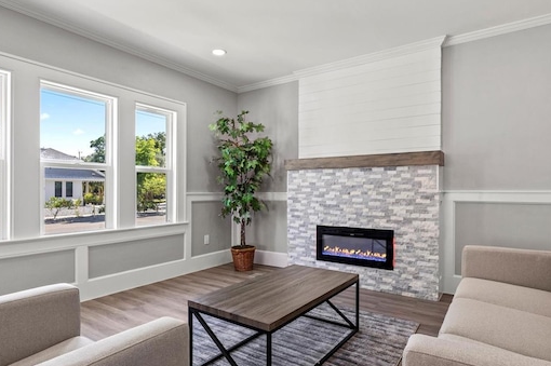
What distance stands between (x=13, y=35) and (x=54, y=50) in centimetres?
31

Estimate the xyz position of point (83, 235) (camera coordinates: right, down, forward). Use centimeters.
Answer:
(-189, 52, 319)

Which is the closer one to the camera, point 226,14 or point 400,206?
point 226,14

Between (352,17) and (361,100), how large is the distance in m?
1.08

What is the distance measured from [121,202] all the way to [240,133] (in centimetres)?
173

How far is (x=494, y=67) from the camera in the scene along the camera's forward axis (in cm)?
325

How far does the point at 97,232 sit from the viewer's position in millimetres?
3310

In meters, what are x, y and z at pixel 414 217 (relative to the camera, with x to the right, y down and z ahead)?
(1.44, 0.36, 3.43)

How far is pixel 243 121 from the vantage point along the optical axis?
4.83 m

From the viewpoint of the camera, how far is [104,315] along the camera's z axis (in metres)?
2.82

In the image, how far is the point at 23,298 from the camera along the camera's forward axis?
1359 mm

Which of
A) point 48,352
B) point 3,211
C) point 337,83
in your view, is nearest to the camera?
point 48,352

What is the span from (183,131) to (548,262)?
12.5 feet

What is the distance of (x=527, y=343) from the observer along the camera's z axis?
4.60ft

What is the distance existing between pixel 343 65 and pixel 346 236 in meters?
2.05

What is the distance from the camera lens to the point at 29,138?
9.28ft

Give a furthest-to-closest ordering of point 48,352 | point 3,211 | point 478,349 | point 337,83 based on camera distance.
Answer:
point 337,83
point 3,211
point 48,352
point 478,349

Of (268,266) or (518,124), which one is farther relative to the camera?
(268,266)

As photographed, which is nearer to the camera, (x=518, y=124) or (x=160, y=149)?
(x=518, y=124)

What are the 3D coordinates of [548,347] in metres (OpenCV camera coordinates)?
(1.14, 0.68, 1.37)

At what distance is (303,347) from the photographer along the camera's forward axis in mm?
2283

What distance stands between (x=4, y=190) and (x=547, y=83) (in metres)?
4.83

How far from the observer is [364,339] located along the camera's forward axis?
2408mm
